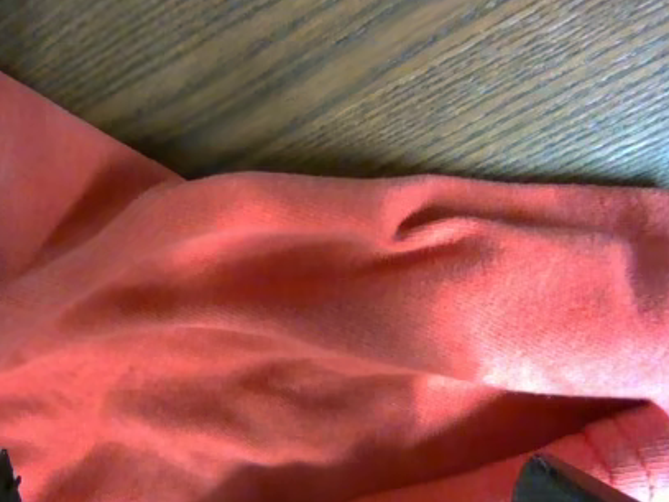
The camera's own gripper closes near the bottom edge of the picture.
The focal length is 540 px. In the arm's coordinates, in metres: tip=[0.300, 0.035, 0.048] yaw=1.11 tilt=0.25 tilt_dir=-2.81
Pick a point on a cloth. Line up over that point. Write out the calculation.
Cloth: pixel (272, 359)
Where the gripper would land: (300, 358)
Error right in the image: about -0.008 m
Error up in the image: about -0.001 m
Image right, in the arm's axes = (cos(yaw), sin(yaw)) = (cos(1.11), sin(1.11)) = (0.445, 0.896)
Image up, in the arm's axes = (-sin(yaw), cos(yaw)) = (-0.896, 0.445)
Move = error right * image right + error up * image up = -0.008 * (0.445, 0.896) + (-0.001) * (-0.896, 0.445) = (-0.003, -0.008) m
Target = tip + move = (0.300, 0.035) + (-0.003, -0.008) = (0.297, 0.027) m
Distance to move = sqrt((-0.003)^2 + (-0.008)^2) = 0.009 m
Lined up before moving (within 0.02 m)? 0.009 < 0.02, so yes
